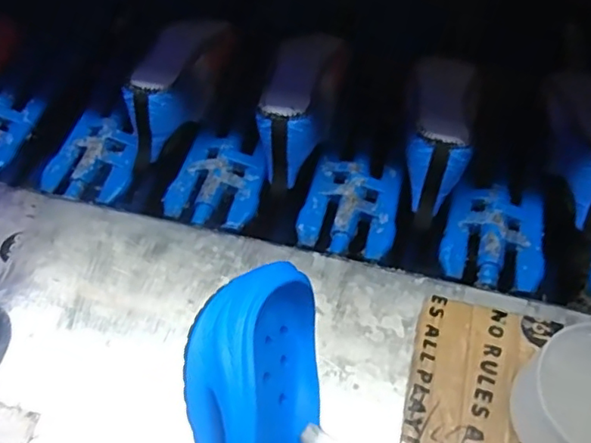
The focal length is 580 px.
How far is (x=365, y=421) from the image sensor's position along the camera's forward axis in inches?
17.44

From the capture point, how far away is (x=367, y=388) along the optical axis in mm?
460

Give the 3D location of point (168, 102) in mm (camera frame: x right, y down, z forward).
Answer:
(-129, -121, 590)

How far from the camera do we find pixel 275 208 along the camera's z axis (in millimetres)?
595

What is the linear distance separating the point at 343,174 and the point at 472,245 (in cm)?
15.1

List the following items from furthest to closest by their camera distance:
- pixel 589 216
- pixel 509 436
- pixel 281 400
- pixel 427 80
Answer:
pixel 427 80 > pixel 589 216 > pixel 509 436 > pixel 281 400

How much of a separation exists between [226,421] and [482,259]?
359mm

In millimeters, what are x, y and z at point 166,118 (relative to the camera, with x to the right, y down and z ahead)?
(-133, -107, 601)

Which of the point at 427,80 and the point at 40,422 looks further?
the point at 427,80

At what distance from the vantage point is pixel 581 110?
561 mm

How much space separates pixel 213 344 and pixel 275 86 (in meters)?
0.362

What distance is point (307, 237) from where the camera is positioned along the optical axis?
0.579 meters

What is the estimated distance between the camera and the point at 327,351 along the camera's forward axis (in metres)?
0.478

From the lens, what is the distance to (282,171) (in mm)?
582

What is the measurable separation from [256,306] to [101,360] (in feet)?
0.815

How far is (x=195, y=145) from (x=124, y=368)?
27.4 cm

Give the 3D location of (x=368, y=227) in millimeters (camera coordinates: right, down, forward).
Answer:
(73, 6, 588)

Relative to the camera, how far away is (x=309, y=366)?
33.4 cm

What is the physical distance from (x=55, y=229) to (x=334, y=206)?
0.274 meters

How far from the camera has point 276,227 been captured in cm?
59.7

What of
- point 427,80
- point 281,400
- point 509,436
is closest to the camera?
point 281,400

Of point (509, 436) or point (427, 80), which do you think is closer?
point (509, 436)

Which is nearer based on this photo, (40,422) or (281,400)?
(281,400)
